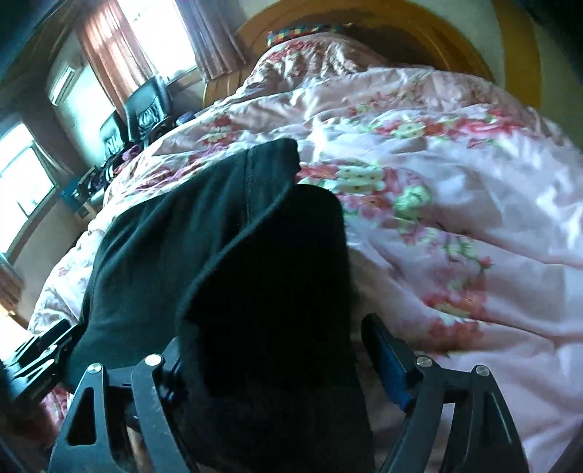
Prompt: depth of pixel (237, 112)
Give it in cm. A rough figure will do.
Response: about 43cm

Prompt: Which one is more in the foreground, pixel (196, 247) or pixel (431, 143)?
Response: pixel (196, 247)

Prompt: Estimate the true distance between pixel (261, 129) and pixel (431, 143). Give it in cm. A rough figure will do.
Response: about 34cm

